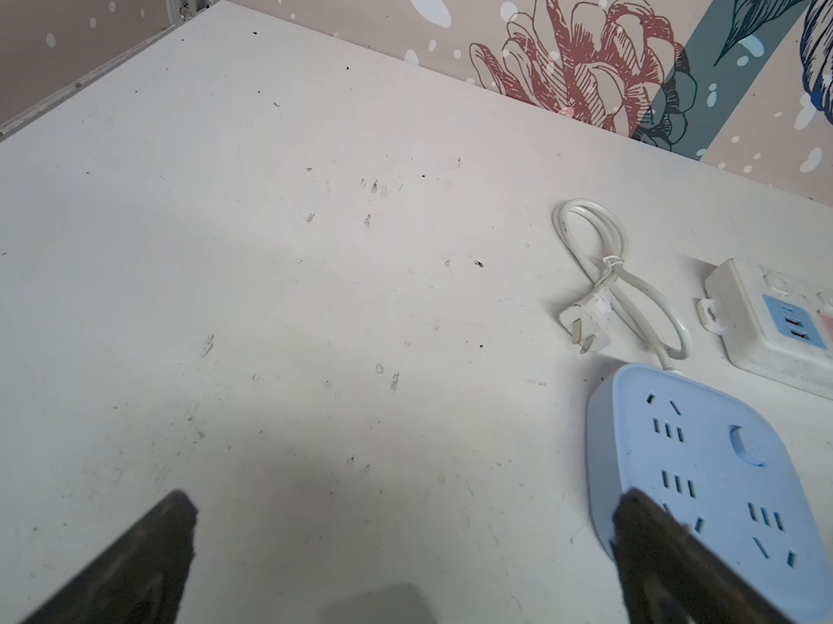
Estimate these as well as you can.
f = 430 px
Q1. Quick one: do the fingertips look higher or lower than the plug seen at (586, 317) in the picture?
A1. Lower

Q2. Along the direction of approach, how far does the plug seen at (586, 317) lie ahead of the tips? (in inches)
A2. 6.6 inches

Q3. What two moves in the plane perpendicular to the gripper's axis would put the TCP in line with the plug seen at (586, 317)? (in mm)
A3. Right: 122 millimeters / down: 62 millimeters

